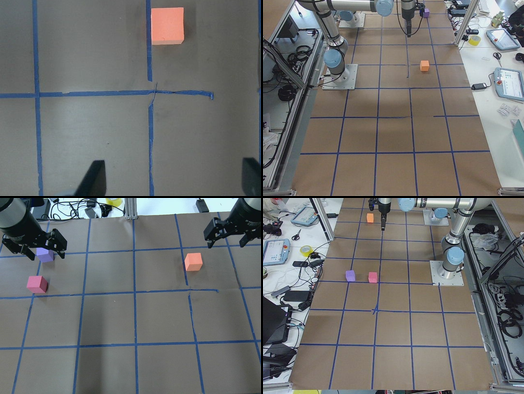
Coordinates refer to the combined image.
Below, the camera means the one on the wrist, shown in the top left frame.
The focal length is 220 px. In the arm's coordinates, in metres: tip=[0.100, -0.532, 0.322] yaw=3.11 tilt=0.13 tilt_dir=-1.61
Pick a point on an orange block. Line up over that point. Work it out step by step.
Orange block: pixel (167, 25)
Going straight down, the gripper lands at: (162, 115)
Offset right in the image ≈ 0.011 m
Offset up in the image ≈ 0.174 m
Image right, in the arm's axes = (cos(yaw), sin(yaw)) = (cos(3.11), sin(3.11)) = (-1.000, 0.032)
Image up, in the arm's axes = (-sin(yaw), cos(yaw)) = (-0.032, -1.000)
Move = offset right · image right + offset up · image up = 0.011 · (-1.000, 0.032) + 0.174 · (-0.032, -1.000) = (-0.017, -0.174) m
Goal = tip + move = (0.100, -0.532) + (-0.017, -0.174) = (0.083, -0.706) m
Length of the move = √((-0.017)² + (-0.174)²) = 0.175 m
Already lined up (within 0.02 m)? 0.175 ≥ 0.02, so no
